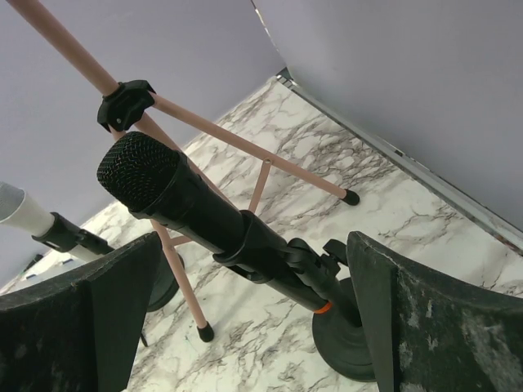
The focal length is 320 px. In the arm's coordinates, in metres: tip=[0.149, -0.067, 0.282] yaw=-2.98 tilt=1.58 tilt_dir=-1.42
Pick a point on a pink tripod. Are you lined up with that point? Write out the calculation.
Pink tripod: at (69, 47)
Where the gripper would land, going straight down: (383, 367)
Offset right in the picture ≈ -0.144 m
Offset up in the picture ≈ 0.201 m
Picture right, in the arm's axes = (cos(yaw), sin(yaw)) = (cos(-2.98), sin(-2.98)) = (-0.987, -0.161)
Picture up, in the arm's axes = (-sin(yaw), cos(yaw)) = (0.161, -0.987)
Move = offset right * picture right + offset up * picture up = -0.144 * (-0.987, -0.161) + 0.201 * (0.161, -0.987) = (0.174, -0.175) m
New position = tip + move = (0.149, -0.067) + (0.174, -0.175) = (0.323, -0.242) m
Distance to move = sqrt(0.174^2 + (-0.175)^2) = 0.247 m
Lined up (within 0.02 m)? 0.247 >= 0.02, so no
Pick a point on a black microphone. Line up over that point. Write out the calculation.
Black microphone: at (167, 195)
Where the gripper would land, going straight down: (383, 367)
Offset right in the picture ≈ -0.051 m
Offset up in the picture ≈ 0.042 m
Picture right, in the arm's axes = (cos(yaw), sin(yaw)) = (cos(-2.98), sin(-2.98)) = (-0.987, -0.161)
Picture up, in the arm's axes = (-sin(yaw), cos(yaw)) = (0.161, -0.987)
Move = offset right * picture right + offset up * picture up = -0.051 * (-0.987, -0.161) + 0.042 * (0.161, -0.987) = (0.057, -0.033) m
New position = tip + move = (0.149, -0.067) + (0.057, -0.033) = (0.206, -0.100) m
Distance to move = sqrt(0.057^2 + (-0.033)^2) = 0.066 m
Lined up before moving (within 0.02 m)? 0.066 >= 0.02, so no
